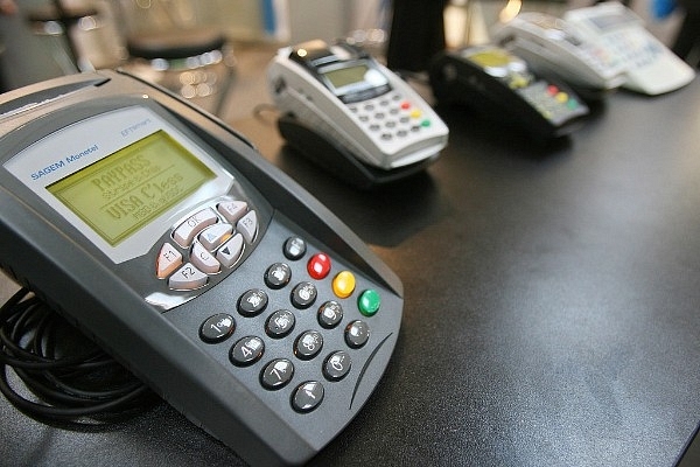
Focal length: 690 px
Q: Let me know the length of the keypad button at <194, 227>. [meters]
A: It's about 0.023 meters long.
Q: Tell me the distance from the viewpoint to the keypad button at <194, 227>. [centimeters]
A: About 32.4 centimeters from the camera.
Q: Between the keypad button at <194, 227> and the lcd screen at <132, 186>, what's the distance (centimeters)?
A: Looks like 3.5 centimeters.
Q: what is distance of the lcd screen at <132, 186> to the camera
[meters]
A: Estimated at 0.324 meters.
